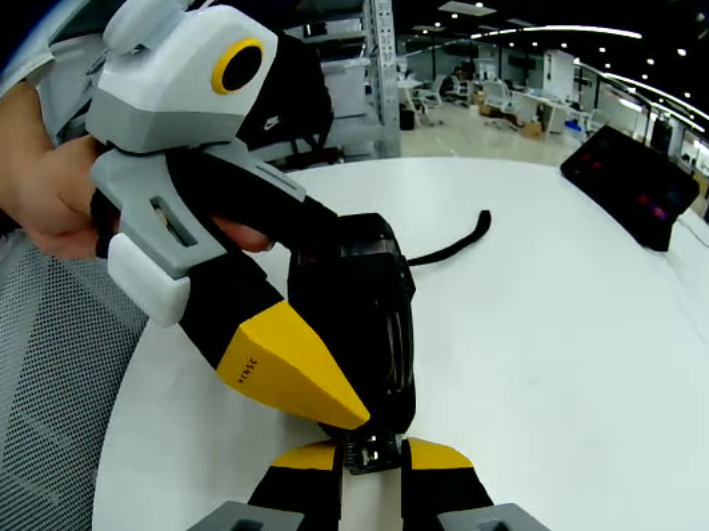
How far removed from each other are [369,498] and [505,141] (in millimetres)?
3743

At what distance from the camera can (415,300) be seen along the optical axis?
0.193 meters

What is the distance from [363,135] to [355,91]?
227 mm

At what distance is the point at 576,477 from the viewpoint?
81 mm

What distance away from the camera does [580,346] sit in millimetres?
142

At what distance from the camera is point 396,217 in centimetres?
28.3

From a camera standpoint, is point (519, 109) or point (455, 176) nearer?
point (455, 176)

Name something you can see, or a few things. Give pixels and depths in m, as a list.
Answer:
- small metal end hook (372, 451): 0.106 m
- black round-cased tape measure (369, 286): 0.095 m

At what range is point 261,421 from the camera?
0.136 m

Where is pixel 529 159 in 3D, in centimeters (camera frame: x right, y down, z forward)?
(181.2, -120.1, 242.9)

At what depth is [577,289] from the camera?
18.1 cm

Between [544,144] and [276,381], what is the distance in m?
4.217

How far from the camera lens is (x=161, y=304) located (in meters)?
0.063

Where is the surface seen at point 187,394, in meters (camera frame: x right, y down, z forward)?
(-0.115, 0.082, 0.152)

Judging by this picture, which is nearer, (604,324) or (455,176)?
(604,324)

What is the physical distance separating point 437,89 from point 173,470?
562.1cm

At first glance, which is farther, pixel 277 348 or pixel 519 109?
pixel 519 109

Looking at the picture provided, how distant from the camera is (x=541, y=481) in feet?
0.283
